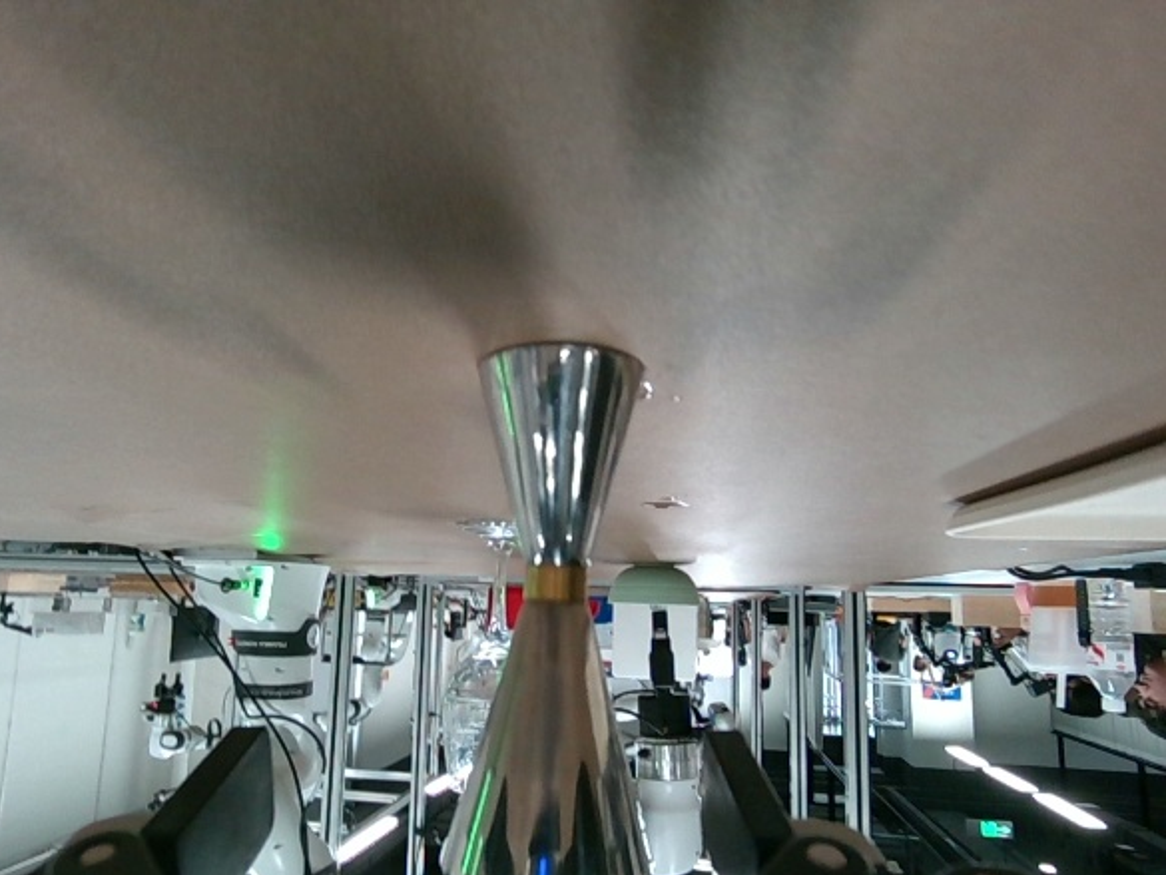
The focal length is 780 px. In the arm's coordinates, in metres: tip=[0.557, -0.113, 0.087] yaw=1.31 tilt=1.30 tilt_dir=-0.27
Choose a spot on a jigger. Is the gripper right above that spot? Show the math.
Jigger: at (555, 620)
Spot straight below the gripper: (486, 779)
Gap right in the image: about 0.015 m
Gap up in the image: about -0.005 m, after correcting for the viewing angle (in raw pixels, the point is above the landing spot)
Image right, in the arm's axes = (cos(yaw), sin(yaw)) = (cos(1.31), sin(1.31)) = (0.258, 0.966)
Image up, in the arm's axes = (-sin(yaw), cos(yaw)) = (-0.966, 0.258)
Move = gap right * image right + gap up * image up = 0.015 * (0.258, 0.966) + (-0.005) * (-0.966, 0.258) = (0.009, 0.013) m
Goal = tip + move = (0.557, -0.113) + (0.009, 0.013) = (0.566, -0.100) m
Distance to move = sqrt(0.009^2 + 0.013^2) = 0.016 m
Lined up (within 0.02 m)? 0.016 < 0.02, so yes
